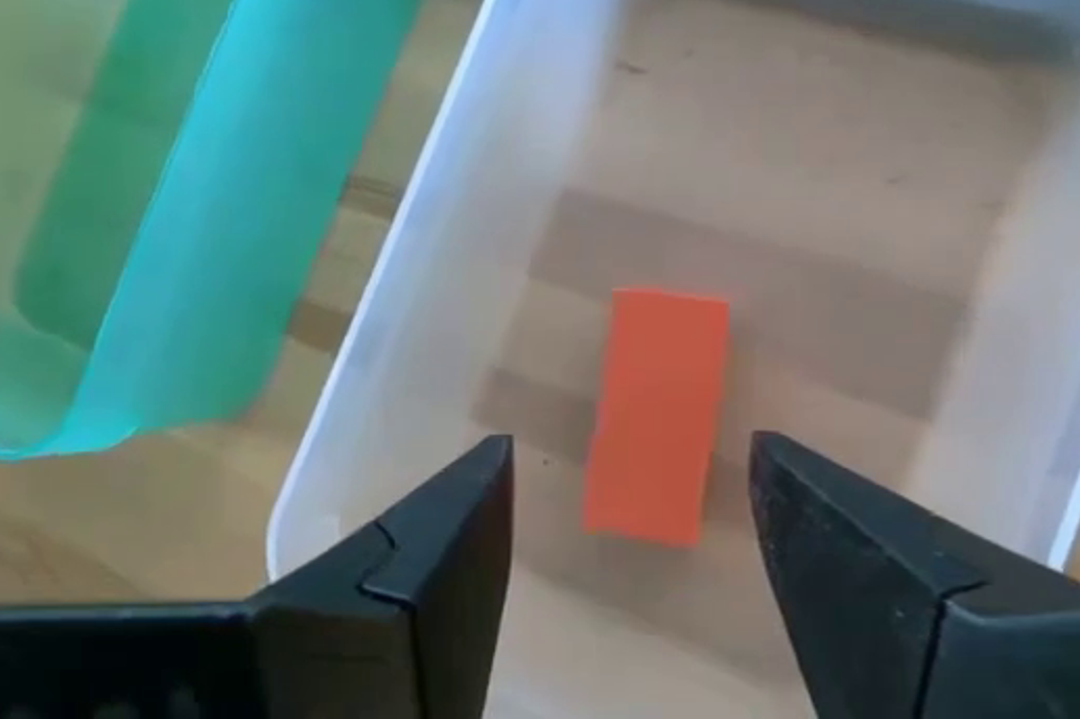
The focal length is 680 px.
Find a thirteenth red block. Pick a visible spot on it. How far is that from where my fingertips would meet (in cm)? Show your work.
Where the fingertips would meet: at (638, 460), depth ≈ 10.9 cm
Thirteenth red block: at (656, 410), depth ≈ 16.9 cm
Ahead = object depth - fingertip depth = 16.9 - 10.9 = 6.0 cm
Right of the fingertips ≈ 1.0 cm
Down from the fingertips ≈ -0.2 cm
Distance = √(ahead² + right² + down²) = √(6.0² + 1.0² + (-0.2)²) = 6.1 cm
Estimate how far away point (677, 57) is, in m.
0.196
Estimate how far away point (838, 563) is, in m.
0.076
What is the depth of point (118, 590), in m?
0.215
